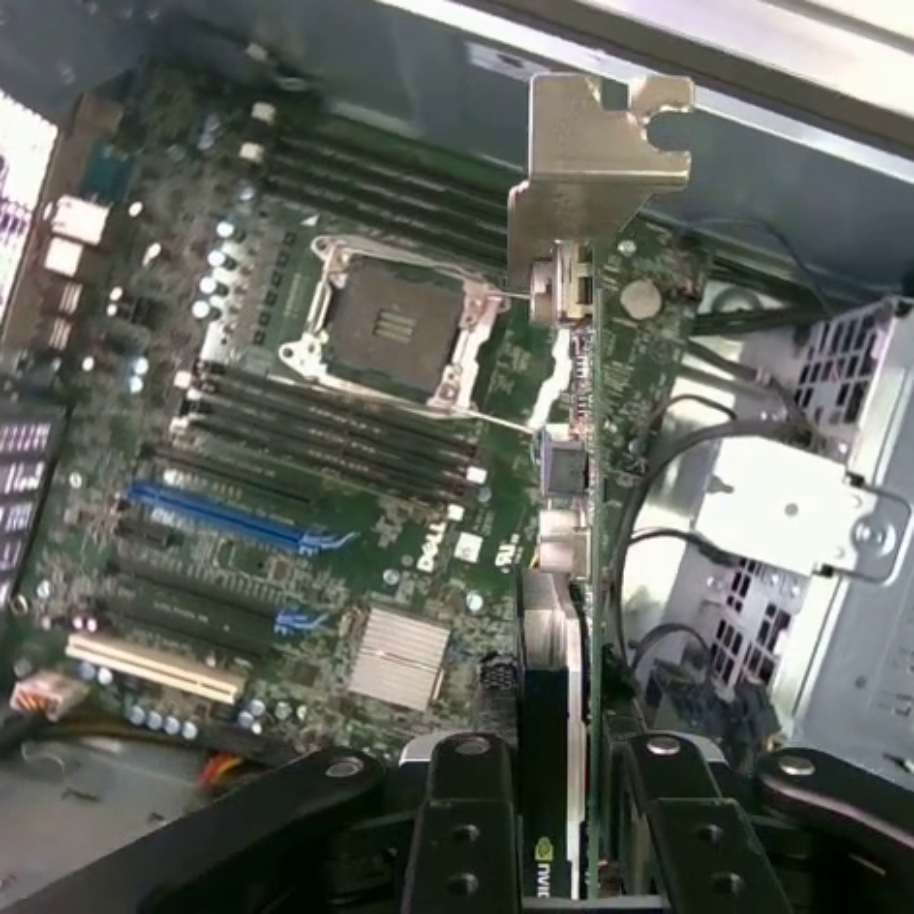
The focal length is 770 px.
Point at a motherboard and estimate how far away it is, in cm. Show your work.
Pixel: (301, 370)
Endpoints: (214, 746), (371, 127)
Apparent size = √((371 - 214)² + (746 - 127)²) = 639 px
Actual size ≈ 31.6 cm
Distance from the camera = focal length · actual size / apparent size = 770 · 31.6 / 639 = 38.1 cm
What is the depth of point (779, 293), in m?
0.401
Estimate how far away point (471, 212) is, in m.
0.379
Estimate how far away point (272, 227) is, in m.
0.378
